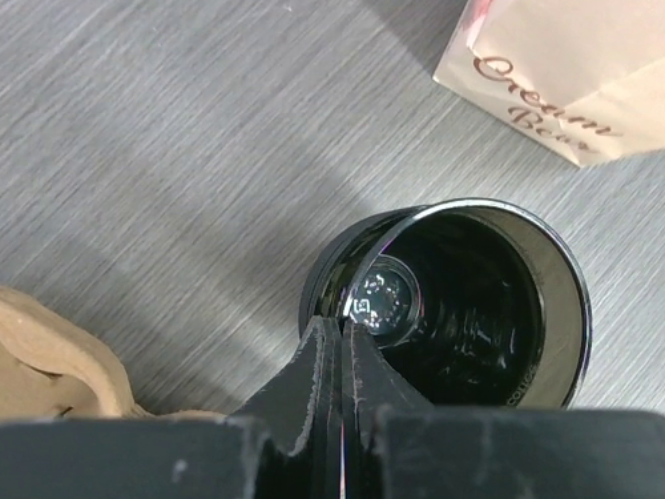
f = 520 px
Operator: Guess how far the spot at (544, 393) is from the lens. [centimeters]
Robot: About 17.6 centimeters
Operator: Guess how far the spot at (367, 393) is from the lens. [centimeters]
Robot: About 8.8 centimeters
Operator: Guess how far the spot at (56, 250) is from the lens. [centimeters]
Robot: About 28.0 centimeters
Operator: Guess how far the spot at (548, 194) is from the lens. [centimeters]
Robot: About 32.4 centimeters
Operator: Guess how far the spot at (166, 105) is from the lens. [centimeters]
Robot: About 28.8 centimeters
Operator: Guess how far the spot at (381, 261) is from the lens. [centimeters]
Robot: About 23.4 centimeters
